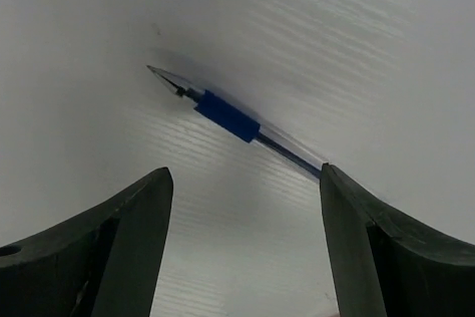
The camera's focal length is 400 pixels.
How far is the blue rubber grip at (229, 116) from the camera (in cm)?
17.6
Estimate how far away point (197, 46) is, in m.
0.17
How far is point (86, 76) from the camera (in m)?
0.17
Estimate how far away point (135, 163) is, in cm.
18.9
